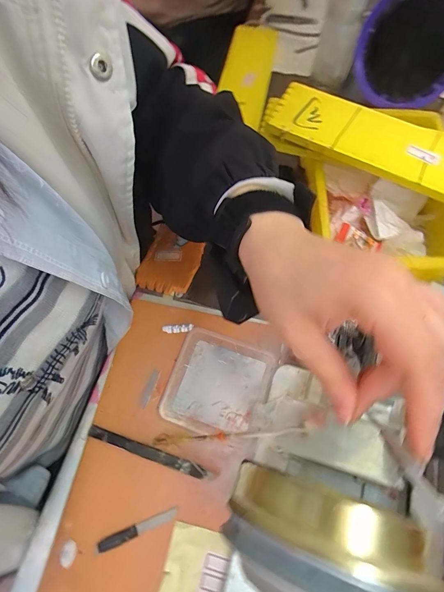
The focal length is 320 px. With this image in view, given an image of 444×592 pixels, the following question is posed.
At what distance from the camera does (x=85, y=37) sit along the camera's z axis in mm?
183

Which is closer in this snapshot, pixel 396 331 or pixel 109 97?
pixel 396 331

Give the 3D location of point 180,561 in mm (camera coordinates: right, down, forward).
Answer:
(-38, 243, 294)

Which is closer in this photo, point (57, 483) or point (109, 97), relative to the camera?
point (109, 97)

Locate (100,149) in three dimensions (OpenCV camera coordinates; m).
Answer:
(-0.083, -0.100, 0.218)

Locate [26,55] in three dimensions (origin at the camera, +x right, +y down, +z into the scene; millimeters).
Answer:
(-106, -130, 173)

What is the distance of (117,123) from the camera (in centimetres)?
21.5

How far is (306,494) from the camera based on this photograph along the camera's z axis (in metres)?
0.17

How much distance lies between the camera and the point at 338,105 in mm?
388

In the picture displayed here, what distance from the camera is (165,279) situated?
39.9 centimetres

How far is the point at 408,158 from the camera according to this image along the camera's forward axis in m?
0.36

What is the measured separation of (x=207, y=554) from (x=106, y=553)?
0.09 meters

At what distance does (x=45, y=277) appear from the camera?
208mm

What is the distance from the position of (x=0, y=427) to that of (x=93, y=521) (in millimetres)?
167

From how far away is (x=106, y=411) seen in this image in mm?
344

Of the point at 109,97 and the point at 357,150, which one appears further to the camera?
the point at 357,150

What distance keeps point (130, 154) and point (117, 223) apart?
0.290 feet

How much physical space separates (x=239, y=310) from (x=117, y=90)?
17.1cm

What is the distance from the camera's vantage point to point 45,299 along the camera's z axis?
0.696 feet

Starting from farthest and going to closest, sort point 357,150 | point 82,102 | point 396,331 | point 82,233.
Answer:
point 357,150 > point 82,233 > point 82,102 > point 396,331

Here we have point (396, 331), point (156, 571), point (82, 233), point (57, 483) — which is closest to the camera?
point (396, 331)

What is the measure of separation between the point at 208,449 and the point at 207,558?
3.55 inches

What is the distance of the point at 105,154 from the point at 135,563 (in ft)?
1.15
